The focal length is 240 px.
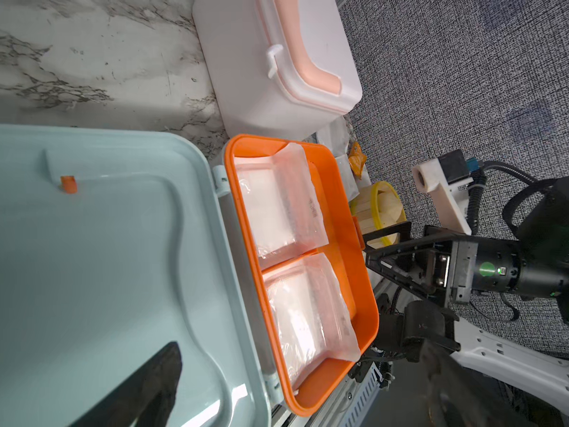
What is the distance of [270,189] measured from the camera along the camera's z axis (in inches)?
9.79

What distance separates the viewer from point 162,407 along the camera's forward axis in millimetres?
84

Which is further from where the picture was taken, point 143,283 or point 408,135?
point 408,135

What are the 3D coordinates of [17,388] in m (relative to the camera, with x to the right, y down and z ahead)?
(-0.129, 0.079, 0.120)

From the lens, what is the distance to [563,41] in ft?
1.42

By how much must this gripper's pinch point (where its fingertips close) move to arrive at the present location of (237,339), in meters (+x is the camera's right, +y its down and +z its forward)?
(-0.039, 0.034, 0.080)

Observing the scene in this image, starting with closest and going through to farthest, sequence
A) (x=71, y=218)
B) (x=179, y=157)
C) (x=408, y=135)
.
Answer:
(x=71, y=218) → (x=179, y=157) → (x=408, y=135)

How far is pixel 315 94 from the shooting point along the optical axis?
0.27 meters

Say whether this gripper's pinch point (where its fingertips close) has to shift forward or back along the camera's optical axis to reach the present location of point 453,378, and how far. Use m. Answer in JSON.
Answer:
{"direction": "back", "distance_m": 0.024}

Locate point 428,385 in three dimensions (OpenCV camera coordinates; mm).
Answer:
(53, 59, 83)

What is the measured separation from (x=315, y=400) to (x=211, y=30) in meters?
0.42

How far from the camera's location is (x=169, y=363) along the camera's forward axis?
87 mm

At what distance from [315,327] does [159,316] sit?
0.15 m

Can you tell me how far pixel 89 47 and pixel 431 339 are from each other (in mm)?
553

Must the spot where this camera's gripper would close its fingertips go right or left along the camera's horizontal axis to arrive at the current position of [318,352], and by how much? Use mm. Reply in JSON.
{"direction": "right", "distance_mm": 32}

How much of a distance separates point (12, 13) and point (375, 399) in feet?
2.20

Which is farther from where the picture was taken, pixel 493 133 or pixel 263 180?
pixel 493 133

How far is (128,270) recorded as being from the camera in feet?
0.48

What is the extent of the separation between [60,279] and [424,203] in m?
0.73

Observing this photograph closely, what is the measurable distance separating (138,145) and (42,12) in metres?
0.21

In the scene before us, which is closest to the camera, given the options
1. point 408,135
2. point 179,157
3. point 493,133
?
point 179,157

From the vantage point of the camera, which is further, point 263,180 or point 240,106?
point 240,106

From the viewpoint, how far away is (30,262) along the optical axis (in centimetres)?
12.3

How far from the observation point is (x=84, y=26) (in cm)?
25.6

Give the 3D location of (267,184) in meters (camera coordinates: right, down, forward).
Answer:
(-0.016, -0.028, 0.248)

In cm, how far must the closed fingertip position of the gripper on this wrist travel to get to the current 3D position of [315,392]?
15.4

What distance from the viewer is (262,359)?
0.18m
